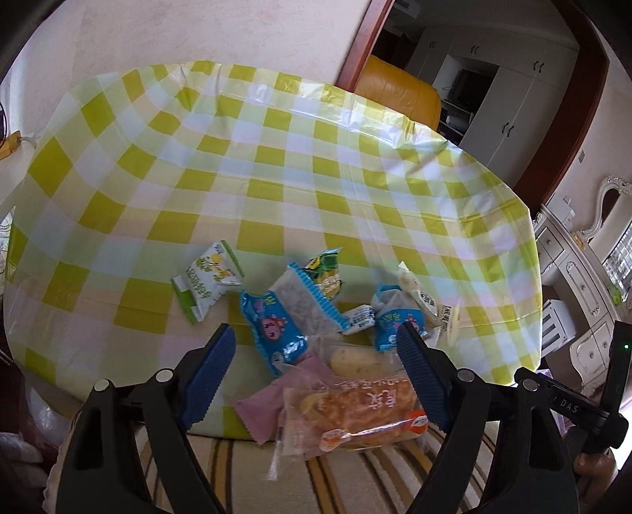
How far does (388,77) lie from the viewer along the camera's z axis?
1.051m

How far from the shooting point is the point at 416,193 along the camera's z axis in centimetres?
50.4

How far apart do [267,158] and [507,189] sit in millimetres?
551

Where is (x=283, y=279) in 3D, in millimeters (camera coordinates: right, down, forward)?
(-30, 14, 217)

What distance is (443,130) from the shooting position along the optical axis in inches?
88.53

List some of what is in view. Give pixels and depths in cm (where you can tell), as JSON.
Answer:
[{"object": "striped cushion", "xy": [355, 474]}, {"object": "clear bread packet", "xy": [351, 415]}, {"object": "green-and-white sachet", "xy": [205, 281], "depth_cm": 19.6}, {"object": "smaller blue packet", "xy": [395, 316], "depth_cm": 22.0}, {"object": "worktop", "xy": [277, 166], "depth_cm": 41.9}, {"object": "pink wrapper", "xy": [269, 403], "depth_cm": 15.4}]

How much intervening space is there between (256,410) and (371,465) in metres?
0.098

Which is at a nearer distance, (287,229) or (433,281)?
(287,229)

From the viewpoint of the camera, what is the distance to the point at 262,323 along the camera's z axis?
0.182 metres

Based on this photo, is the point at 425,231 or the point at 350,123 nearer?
the point at 425,231

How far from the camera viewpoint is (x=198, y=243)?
256 millimetres

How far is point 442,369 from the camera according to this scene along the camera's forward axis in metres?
0.072

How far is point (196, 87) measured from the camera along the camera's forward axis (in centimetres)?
38.1

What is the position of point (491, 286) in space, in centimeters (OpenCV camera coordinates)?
(35.1, 4.5, 39.8)

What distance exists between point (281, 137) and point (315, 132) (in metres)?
0.084

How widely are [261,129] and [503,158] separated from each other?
203.8 cm

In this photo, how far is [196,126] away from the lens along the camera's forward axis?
38.5cm

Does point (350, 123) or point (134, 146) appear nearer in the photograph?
point (134, 146)
